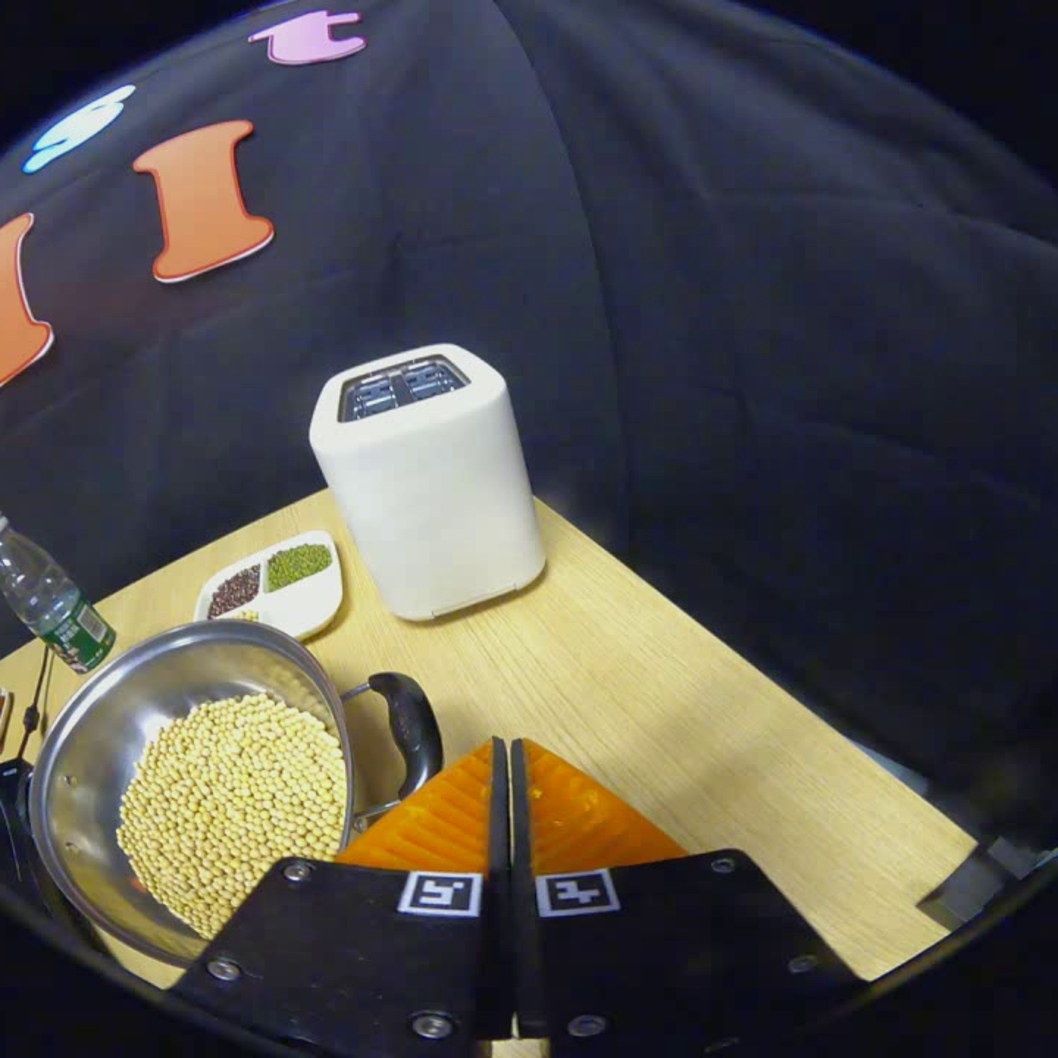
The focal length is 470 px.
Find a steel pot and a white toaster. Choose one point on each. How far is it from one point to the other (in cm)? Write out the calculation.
Steel pot: pixel (149, 707), depth ≈ 25.5 cm
White toaster: pixel (429, 476), depth ≈ 26.0 cm
Difference in the image plane ≈ 28.5 cm
Depth difference = 26.0 − 25.5 = 0.5 cm
Straight-line distance = √(difference in the image plane² + depth difference²) = √(28.5² + 0.5²) = 28.5 cm
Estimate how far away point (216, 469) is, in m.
0.568
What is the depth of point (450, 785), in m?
0.111
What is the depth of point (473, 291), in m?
0.601
